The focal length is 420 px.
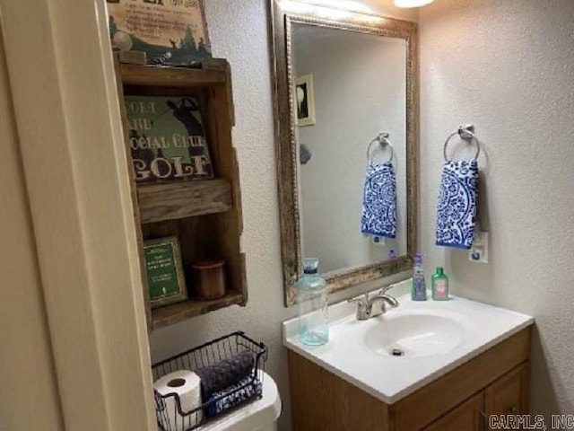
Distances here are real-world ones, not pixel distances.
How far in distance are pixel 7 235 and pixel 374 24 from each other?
1.60m

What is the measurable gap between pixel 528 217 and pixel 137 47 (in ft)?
4.55

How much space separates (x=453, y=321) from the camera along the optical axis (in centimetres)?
158

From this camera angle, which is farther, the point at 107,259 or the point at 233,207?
the point at 233,207

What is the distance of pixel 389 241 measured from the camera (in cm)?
180

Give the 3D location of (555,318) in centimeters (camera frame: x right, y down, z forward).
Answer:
(96, 37, 149)

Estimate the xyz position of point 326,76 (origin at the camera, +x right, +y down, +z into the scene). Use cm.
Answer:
(15, -50, 152)

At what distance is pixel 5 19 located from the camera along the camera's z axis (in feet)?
0.93

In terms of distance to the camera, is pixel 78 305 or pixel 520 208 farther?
pixel 520 208

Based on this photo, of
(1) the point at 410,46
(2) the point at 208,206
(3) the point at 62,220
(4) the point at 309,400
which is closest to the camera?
(3) the point at 62,220

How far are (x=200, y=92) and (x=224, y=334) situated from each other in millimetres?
744

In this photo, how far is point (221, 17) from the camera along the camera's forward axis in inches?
48.4

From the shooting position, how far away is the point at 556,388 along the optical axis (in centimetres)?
153

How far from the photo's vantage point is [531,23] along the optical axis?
139 centimetres

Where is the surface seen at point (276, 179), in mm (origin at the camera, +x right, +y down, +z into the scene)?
(-35, -122, 1401)

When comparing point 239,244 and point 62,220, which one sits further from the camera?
point 239,244

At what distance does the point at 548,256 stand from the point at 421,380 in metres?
0.69

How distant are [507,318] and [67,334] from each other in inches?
62.9

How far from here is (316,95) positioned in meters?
1.49

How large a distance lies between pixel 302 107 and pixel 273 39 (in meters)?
0.24

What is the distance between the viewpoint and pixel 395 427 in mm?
1147

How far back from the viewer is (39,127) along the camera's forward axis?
30 cm

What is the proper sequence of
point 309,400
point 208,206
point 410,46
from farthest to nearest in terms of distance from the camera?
point 410,46
point 309,400
point 208,206
